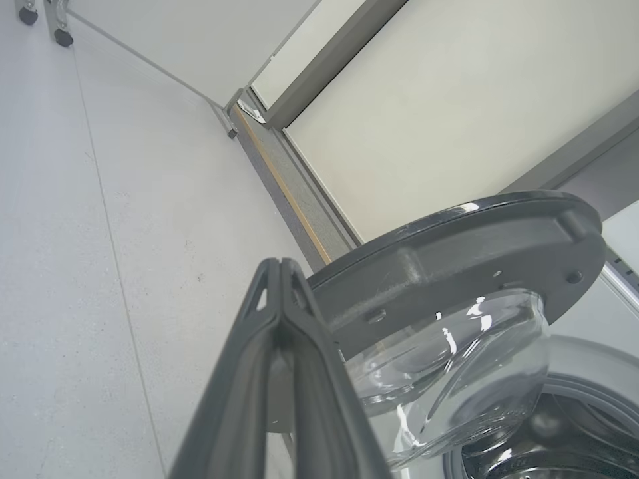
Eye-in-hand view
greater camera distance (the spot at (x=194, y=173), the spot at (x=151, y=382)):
the spot at (x=194, y=173)
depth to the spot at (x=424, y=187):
1.6 metres
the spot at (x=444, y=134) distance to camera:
1.6 metres
